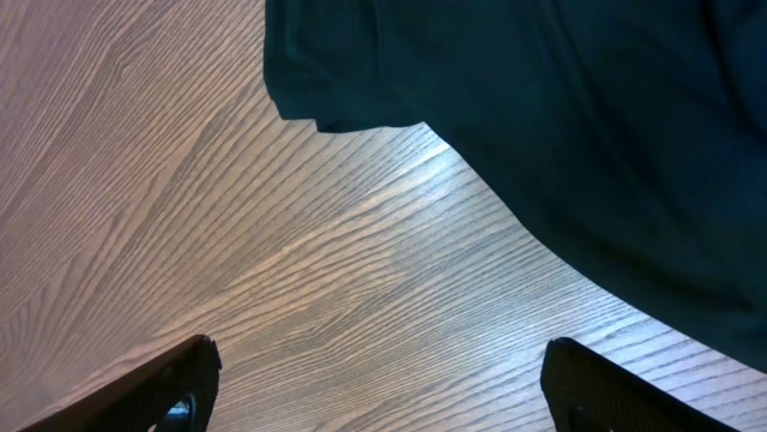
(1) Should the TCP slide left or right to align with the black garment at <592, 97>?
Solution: Right
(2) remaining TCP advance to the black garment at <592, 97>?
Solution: 6.1 inches
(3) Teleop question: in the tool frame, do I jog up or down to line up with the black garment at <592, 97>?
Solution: Up
